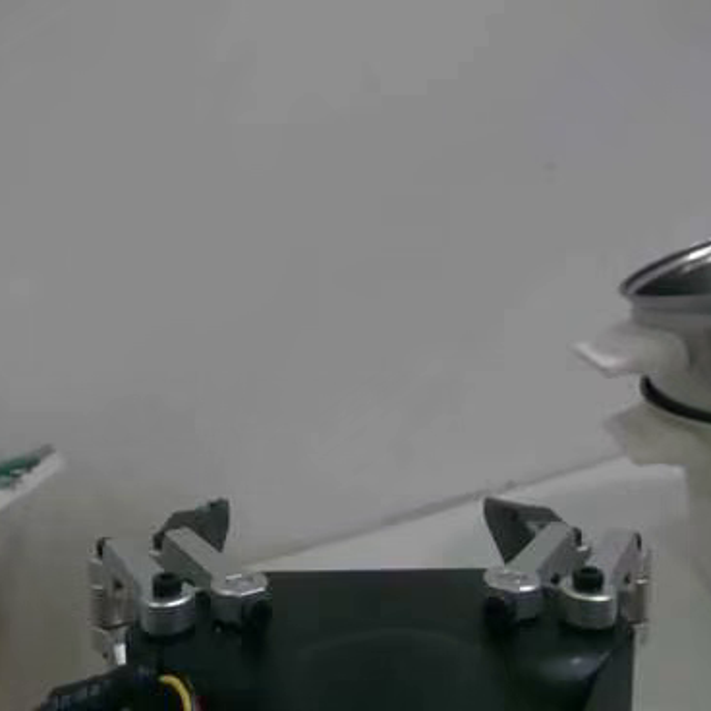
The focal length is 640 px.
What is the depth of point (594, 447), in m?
0.701
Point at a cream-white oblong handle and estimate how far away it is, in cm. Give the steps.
Pixel: (634, 348)
Opposite edges: (576, 350), (683, 345)
Apparent size = sqrt((683 - 576)^2 + (350 - 345)^2) = 107 px
Actual size ≈ 6.7 cm
Distance from the camera = focal length * actual size / apparent size = 640 * 6.7 / 107 = 40.1 cm
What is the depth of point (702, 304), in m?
0.325
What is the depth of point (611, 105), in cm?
64.0
